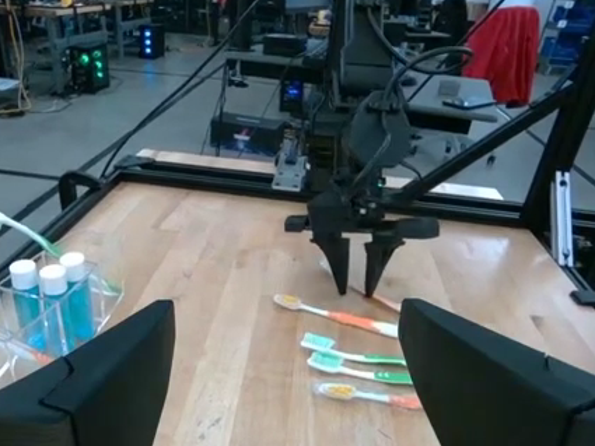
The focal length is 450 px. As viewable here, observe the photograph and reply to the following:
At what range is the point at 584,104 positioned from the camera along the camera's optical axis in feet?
2.317

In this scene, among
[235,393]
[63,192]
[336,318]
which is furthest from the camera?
[63,192]

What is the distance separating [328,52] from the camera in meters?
0.689

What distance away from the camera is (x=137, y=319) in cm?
8.8

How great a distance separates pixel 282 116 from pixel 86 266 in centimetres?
368.5

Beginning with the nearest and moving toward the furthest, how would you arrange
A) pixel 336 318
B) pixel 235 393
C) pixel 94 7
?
pixel 235 393 < pixel 336 318 < pixel 94 7

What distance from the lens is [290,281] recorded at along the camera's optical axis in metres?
0.583

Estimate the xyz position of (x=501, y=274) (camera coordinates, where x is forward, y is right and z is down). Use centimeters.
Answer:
(66.1, 27.9, 7.2)

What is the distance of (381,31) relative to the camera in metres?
0.533

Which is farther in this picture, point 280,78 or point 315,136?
point 280,78

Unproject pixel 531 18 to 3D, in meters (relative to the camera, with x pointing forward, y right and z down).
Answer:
(3.237, 1.537, -1.357)

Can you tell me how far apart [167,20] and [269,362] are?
18.551 feet

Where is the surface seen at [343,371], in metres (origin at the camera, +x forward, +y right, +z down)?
(0.454, 0.044, 0.147)

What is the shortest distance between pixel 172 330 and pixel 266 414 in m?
0.332

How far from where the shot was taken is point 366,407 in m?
0.420

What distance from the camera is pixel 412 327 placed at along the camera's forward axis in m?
0.102

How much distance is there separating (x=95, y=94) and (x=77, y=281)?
458.1cm

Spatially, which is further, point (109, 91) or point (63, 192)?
point (109, 91)

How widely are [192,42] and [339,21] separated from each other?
17.856 ft

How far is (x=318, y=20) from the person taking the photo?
1458mm

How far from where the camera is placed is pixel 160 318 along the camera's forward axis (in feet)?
0.296

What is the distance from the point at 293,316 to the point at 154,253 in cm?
21.6

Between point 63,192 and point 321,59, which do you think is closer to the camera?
point 63,192
